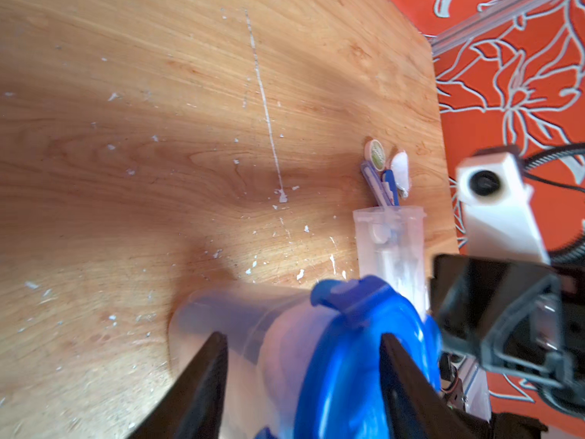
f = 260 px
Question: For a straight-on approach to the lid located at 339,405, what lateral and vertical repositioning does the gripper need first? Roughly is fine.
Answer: Right 10 mm, down 4 mm

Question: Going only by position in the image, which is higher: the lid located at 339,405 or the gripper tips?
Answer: The gripper tips

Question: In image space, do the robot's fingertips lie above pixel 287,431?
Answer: Yes

